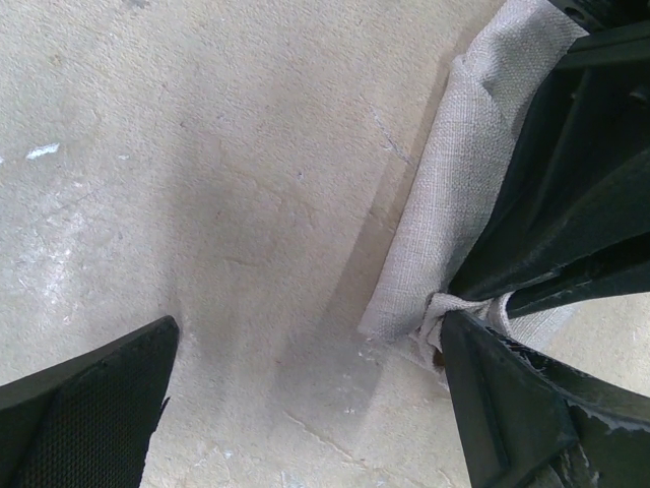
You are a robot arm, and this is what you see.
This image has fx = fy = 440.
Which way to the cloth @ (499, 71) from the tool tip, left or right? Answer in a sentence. It's right for the cloth.
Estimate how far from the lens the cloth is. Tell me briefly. Looks like 5.4 in.
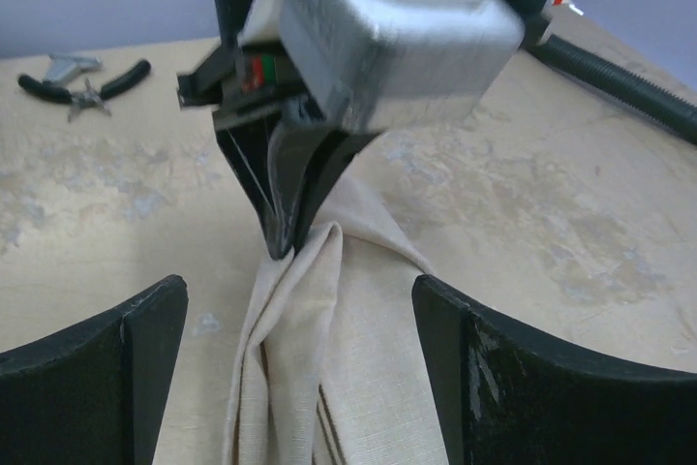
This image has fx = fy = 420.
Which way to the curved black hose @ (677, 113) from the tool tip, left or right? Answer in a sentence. It's right for the curved black hose @ (677, 113).
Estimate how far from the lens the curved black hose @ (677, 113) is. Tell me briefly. Looks like 14.6 in.
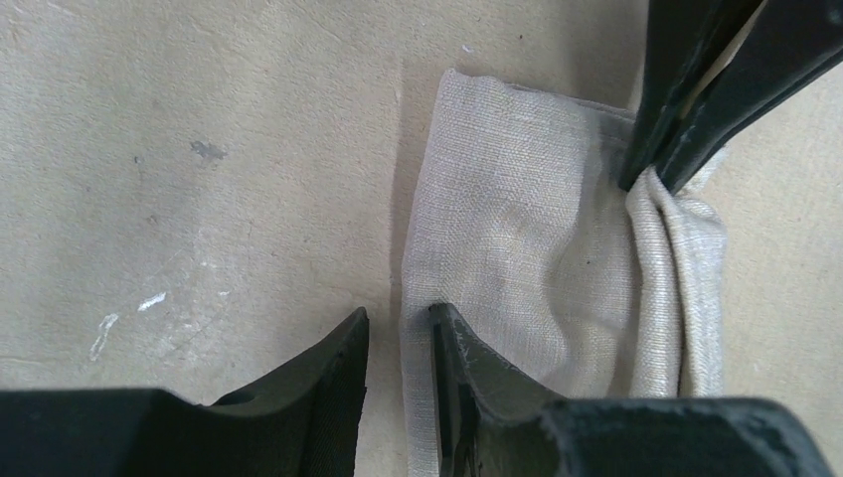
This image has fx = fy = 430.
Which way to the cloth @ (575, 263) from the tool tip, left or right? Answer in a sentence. It's right for the cloth.
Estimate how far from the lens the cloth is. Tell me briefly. Looks like 6.1 in.
